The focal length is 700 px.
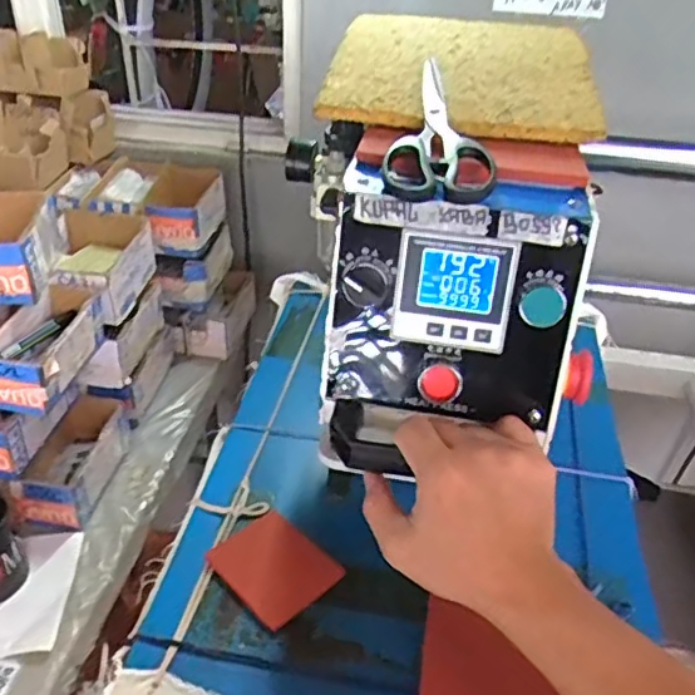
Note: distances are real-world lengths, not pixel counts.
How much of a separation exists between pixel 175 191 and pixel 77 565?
60.5 cm

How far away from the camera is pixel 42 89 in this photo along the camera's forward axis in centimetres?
105.0

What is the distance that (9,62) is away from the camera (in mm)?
1053

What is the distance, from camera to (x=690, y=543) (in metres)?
0.841

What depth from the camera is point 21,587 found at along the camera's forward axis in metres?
0.765

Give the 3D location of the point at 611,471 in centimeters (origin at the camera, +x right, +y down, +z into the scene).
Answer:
(26.3, 12.3, 69.6)

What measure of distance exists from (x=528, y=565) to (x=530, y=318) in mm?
146

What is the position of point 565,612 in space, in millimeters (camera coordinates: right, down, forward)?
(121, 147, 387)

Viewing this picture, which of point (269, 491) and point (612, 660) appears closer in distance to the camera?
point (612, 660)

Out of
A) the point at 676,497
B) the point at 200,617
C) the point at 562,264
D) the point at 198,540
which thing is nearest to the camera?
the point at 562,264

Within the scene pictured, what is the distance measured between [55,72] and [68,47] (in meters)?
0.043

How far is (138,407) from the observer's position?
0.964 m

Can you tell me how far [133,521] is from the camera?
2.762ft

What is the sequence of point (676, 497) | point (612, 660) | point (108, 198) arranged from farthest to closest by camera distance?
point (108, 198) > point (676, 497) > point (612, 660)

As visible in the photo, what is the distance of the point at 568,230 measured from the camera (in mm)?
418

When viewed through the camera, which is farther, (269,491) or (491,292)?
(269,491)

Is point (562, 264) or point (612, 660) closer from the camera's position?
point (612, 660)

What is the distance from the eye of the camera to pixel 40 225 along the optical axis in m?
0.818

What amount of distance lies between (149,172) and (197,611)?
756 mm

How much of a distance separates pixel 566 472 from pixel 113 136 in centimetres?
87.7

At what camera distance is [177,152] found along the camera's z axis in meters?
1.107

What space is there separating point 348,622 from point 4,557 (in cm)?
40.4

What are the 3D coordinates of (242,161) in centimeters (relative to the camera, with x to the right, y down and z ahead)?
(-16.9, -30.1, 112.7)
